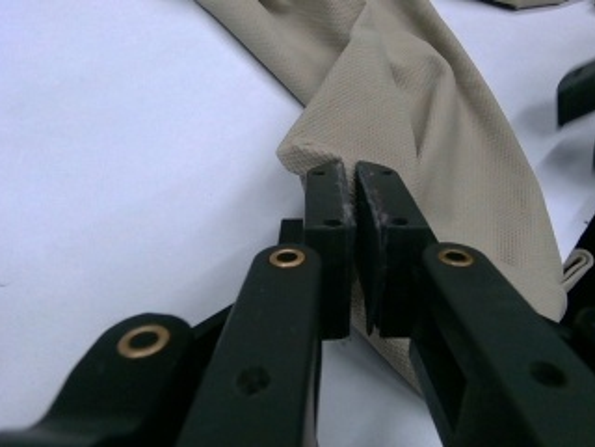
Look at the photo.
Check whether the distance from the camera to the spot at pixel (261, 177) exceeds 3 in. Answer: yes
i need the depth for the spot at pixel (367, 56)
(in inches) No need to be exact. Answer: Somewhere near 6 in.
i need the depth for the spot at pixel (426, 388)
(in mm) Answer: Roughly 77 mm from the viewpoint.
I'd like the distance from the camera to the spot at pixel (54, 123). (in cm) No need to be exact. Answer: 15 cm or so.
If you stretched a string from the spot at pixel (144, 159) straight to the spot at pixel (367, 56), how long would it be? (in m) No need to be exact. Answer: Somewhere around 0.09 m.
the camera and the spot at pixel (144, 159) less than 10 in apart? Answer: yes
